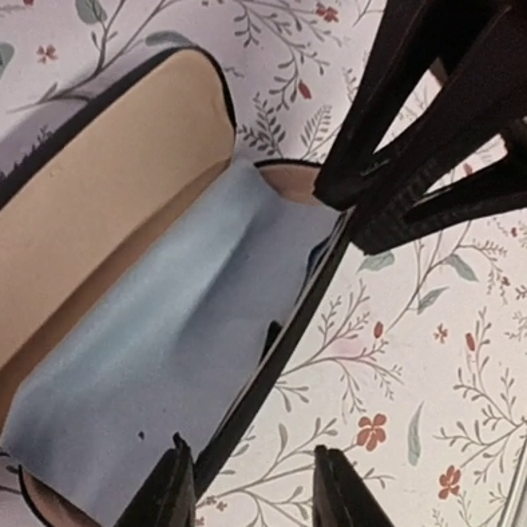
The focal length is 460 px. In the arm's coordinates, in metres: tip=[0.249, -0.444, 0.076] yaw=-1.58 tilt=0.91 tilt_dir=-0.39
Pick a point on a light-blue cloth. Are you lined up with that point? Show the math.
Light-blue cloth: pixel (154, 367)
Going straight down, the gripper lands at: (228, 460)
Error right in the image ≈ -0.013 m
Error up in the image ≈ 0.026 m
Image right, in the arm's axes = (cos(yaw), sin(yaw)) = (cos(-1.58), sin(-1.58)) = (-0.009, -1.000)
Image up, in the arm's axes = (-sin(yaw), cos(yaw)) = (1.000, -0.009)
Move = error right * image right + error up * image up = -0.013 * (-0.009, -1.000) + 0.026 * (1.000, -0.009) = (0.026, 0.013) m
New position = tip + move = (0.249, -0.444) + (0.026, 0.013) = (0.275, -0.431) m
Length of the move = sqrt(0.026^2 + 0.013^2) = 0.029 m
Lined up (within 0.02 m)? 0.029 >= 0.02, so no
